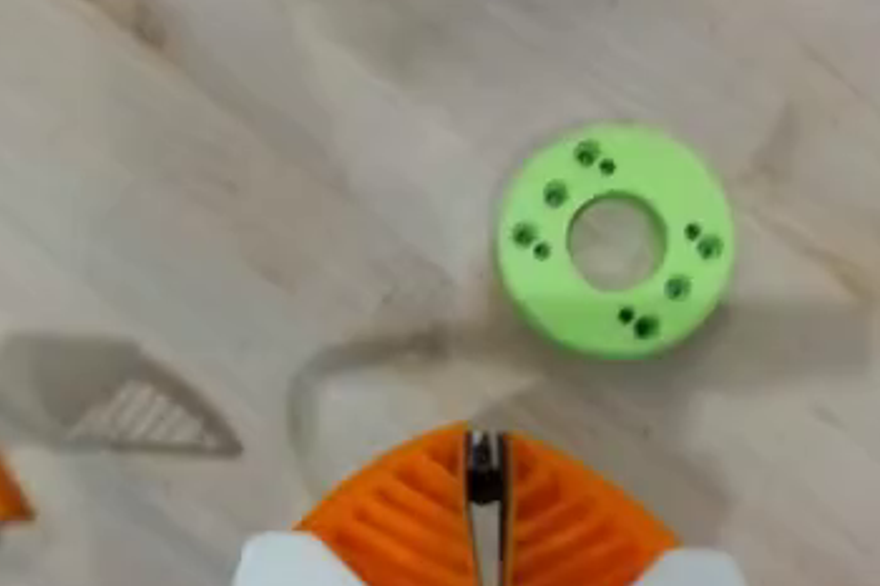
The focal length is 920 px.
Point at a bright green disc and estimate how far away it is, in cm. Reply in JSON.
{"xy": [617, 159], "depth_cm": 34.1}
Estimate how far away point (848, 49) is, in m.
0.357
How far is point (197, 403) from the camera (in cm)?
37.1
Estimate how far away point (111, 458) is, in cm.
37.3
